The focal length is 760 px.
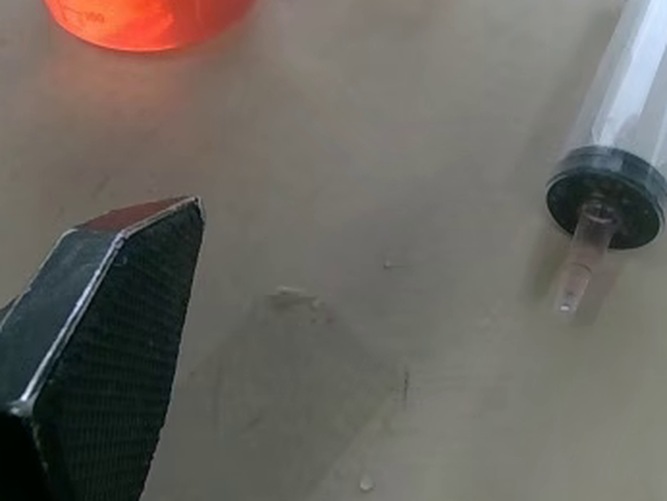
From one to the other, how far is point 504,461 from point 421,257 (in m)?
0.06

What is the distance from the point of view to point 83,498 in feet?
0.23

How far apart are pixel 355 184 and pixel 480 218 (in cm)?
3.7

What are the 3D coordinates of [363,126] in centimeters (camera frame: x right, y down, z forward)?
(0.9, -3.8, 23.1)

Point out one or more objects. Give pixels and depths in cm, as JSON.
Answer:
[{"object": "syringe", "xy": [654, 105], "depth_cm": 21.5}]

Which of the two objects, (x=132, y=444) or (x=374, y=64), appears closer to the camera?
(x=132, y=444)

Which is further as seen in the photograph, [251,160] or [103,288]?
[251,160]

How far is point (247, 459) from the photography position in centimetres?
17.9

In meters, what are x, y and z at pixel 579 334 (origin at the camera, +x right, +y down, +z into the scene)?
(0.063, 0.021, 0.191)

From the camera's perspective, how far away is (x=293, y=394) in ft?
0.61

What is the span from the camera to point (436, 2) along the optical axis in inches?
10.34

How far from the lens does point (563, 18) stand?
256 mm

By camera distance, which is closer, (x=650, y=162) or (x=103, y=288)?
(x=103, y=288)

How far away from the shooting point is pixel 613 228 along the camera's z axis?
8.12 inches

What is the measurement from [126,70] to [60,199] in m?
0.05

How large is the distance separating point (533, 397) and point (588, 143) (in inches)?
2.99

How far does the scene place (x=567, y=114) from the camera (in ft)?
0.76

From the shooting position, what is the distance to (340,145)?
227mm
